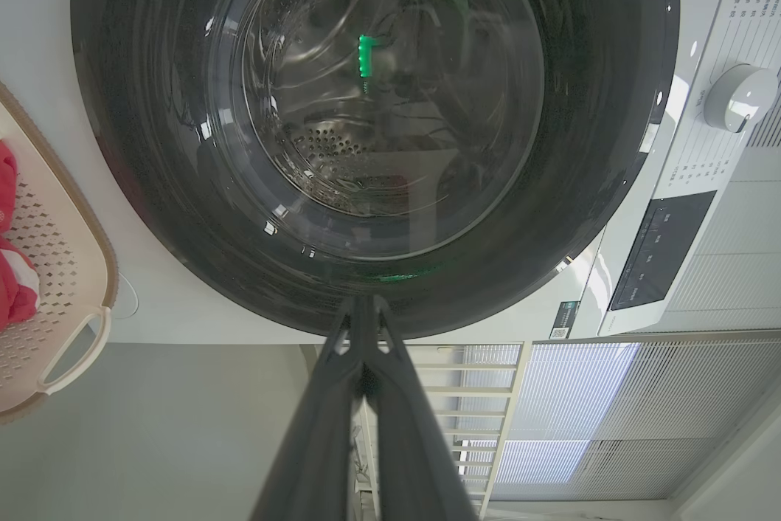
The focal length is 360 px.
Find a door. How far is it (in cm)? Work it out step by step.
Pixel: (133, 173)
Edge pixels: (108, 164), (633, 164)
Span in pixels = 633 - 108 = 525 px
True span: about 46.5 cm
Distance = focal length * true span / span in pixels = 360 * 46.5 / 525 = 31.9 cm
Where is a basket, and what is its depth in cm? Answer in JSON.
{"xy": [76, 233], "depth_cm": 40.4}
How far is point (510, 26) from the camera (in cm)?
29.8
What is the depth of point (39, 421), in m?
0.457
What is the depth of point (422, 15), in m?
0.304
